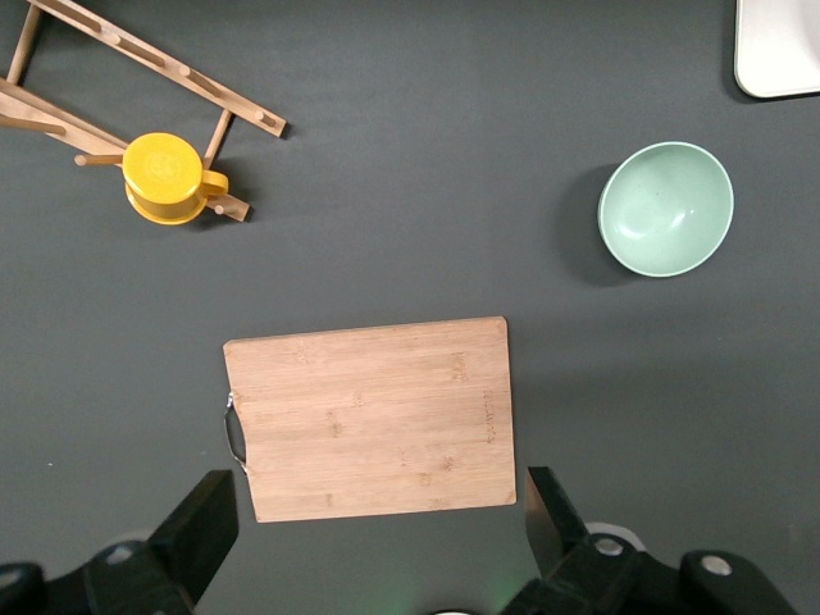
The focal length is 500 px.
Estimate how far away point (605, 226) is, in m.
0.523
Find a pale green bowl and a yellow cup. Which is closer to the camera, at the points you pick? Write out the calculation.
Pale green bowl: at (666, 209), depth ~ 54.3 cm
Yellow cup: at (164, 177), depth ~ 45.2 cm
Compare the depths: 45.2 < 54.3
Closer: yellow cup
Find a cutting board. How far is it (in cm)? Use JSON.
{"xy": [370, 417], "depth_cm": 59.6}
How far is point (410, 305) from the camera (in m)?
0.579
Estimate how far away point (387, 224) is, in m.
0.561
